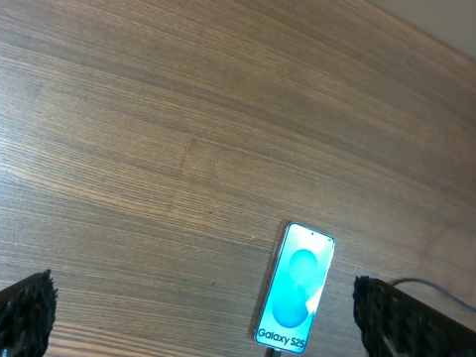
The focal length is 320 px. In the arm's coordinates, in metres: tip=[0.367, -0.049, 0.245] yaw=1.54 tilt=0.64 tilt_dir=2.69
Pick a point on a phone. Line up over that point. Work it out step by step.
Phone: pixel (305, 252)
Going straight down, the gripper lands at: (138, 239)
Offset right in the image ≈ 0.201 m
Offset up in the image ≈ -0.019 m
Image right, in the arm's axes = (cos(yaw), sin(yaw)) = (cos(1.54), sin(1.54)) = (0.031, 1.000)
Image up, in the arm's axes = (-sin(yaw), cos(yaw)) = (-1.000, 0.031)
Move = offset right × image right + offset up × image up = 0.201 × (0.031, 1.000) + (-0.019) × (-1.000, 0.031) = (0.025, 0.200) m
Target = tip + move = (0.367, -0.049) + (0.025, 0.200) = (0.392, 0.151) m
Length of the move = √(0.025² + 0.200²) = 0.202 m
Already lined up (within 0.02 m)? 0.202 ≥ 0.02, so no
